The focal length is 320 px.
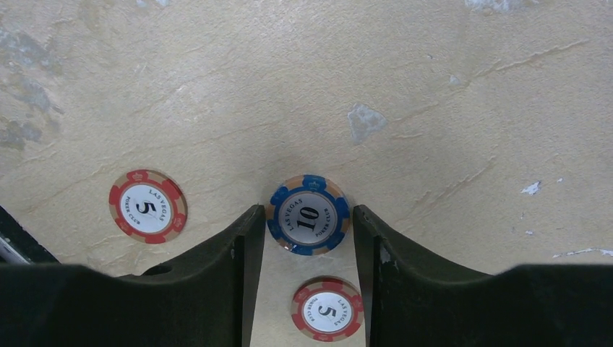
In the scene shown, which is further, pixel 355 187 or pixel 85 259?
pixel 85 259

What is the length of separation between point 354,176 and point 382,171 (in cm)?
1.3

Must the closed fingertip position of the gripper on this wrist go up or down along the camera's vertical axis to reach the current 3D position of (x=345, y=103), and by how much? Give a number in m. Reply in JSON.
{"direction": "up", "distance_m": 0.048}

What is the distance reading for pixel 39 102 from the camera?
0.147 m

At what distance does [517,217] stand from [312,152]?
104 millimetres

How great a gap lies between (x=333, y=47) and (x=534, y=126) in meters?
0.095

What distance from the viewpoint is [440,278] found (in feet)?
0.213

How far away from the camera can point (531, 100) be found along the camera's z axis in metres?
0.135

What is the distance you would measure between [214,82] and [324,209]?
7.6 cm

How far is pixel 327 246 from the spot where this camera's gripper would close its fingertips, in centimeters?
1.9

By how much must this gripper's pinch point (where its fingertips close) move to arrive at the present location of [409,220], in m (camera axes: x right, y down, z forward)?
(0.049, 0.005, 0.004)

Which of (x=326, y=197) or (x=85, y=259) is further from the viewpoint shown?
(x=85, y=259)

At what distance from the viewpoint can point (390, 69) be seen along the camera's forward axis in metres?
0.134

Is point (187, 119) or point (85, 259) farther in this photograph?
point (85, 259)

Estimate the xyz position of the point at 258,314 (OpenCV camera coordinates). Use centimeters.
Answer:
(-3.0, 7.6, 17.5)

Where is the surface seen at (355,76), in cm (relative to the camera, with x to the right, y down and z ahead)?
(1.9, -4.4, 13.6)

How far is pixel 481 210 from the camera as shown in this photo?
150 millimetres

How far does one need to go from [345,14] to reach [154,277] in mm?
119

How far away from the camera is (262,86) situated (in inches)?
5.50

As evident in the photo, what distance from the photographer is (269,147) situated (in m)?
0.147

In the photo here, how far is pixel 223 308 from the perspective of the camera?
0.078 meters

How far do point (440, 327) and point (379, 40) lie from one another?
11.3 centimetres

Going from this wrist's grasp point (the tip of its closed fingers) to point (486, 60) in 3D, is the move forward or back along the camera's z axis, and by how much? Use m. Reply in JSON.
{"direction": "back", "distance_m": 0.018}

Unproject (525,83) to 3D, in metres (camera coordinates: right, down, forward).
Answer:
(0.091, -0.041, 0.133)

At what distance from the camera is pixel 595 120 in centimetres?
13.6
